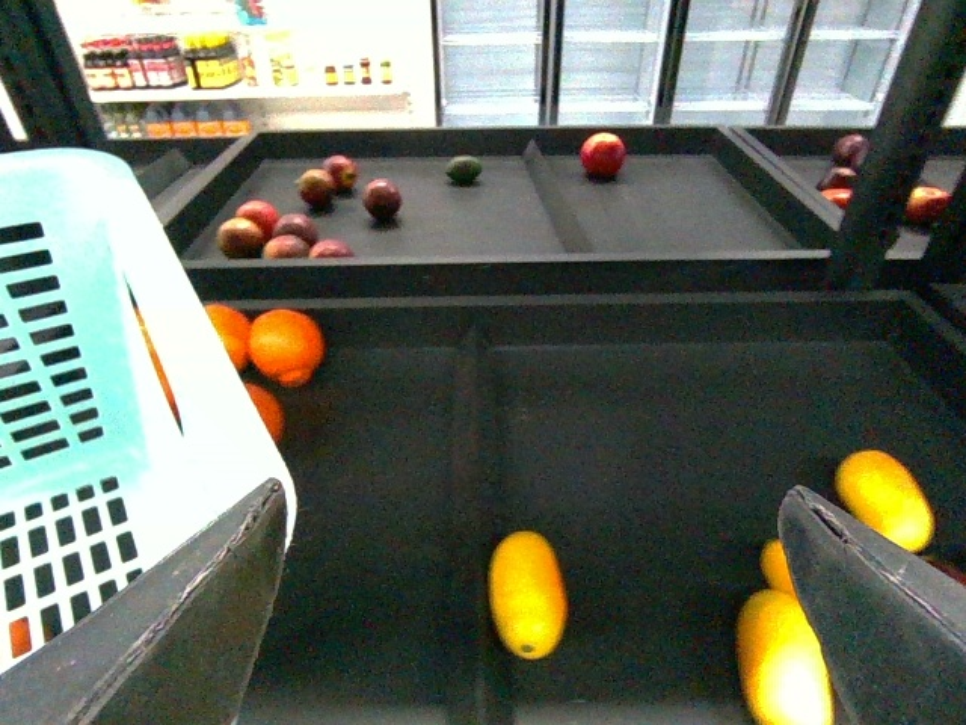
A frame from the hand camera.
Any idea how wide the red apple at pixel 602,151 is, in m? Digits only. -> 0.087
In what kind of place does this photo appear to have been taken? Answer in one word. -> Supermarket
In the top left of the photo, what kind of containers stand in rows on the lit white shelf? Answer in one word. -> Bottles
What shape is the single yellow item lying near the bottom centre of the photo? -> A rounded, elongated oval
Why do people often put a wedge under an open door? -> A wedge keeps the door from swinging shut.
